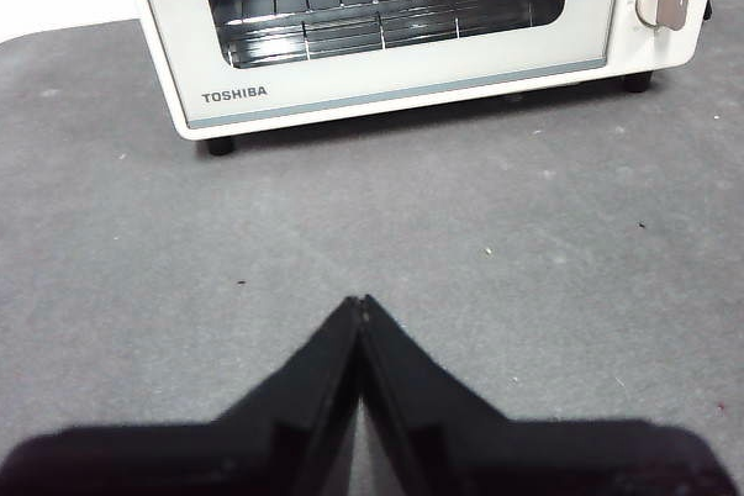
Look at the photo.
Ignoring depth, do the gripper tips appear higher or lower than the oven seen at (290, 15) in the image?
lower
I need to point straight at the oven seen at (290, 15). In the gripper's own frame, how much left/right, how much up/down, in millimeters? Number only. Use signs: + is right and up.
(-43, 57)
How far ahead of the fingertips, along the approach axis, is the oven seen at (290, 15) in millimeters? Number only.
262
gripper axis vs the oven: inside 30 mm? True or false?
false
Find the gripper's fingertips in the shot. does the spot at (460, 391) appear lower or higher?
lower
